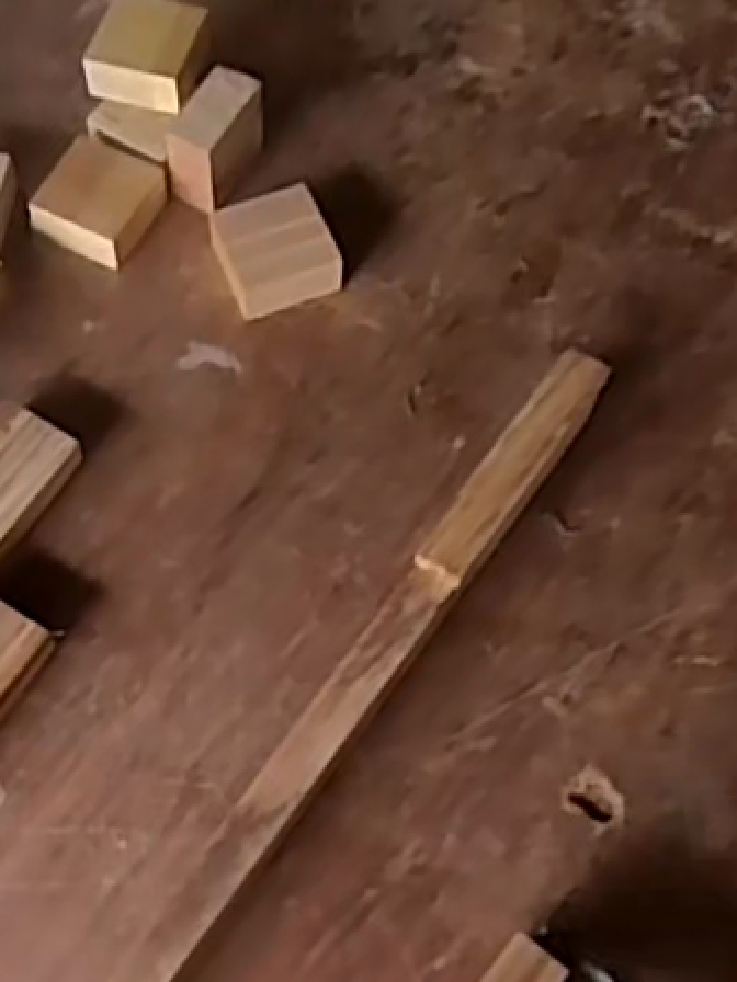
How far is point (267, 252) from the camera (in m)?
0.73
